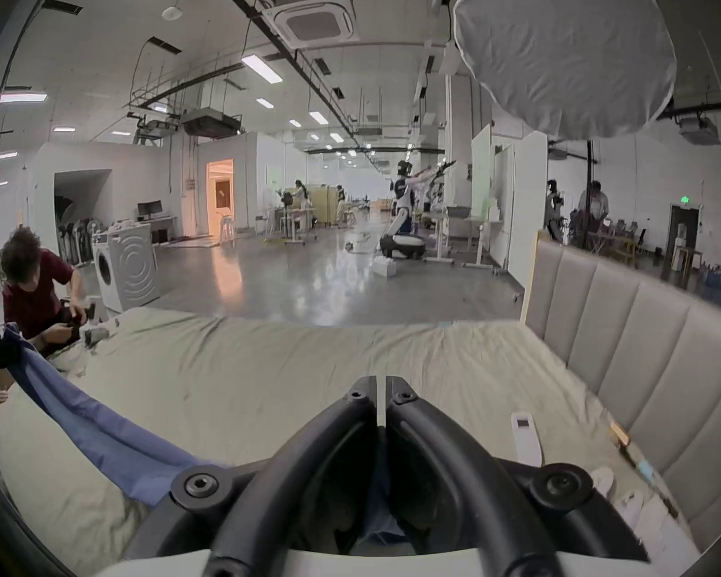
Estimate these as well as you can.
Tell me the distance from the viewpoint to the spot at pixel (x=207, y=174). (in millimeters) 6155
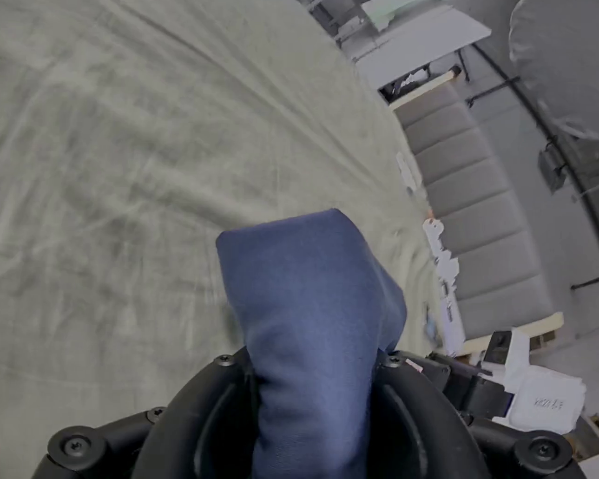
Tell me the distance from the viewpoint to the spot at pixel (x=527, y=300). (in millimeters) 647
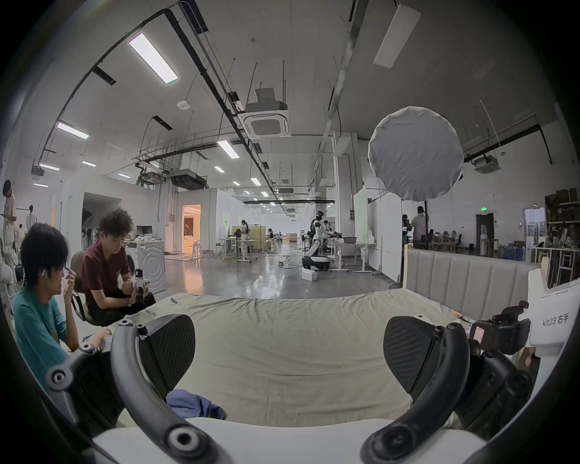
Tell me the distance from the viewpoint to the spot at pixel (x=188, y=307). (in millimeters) 942
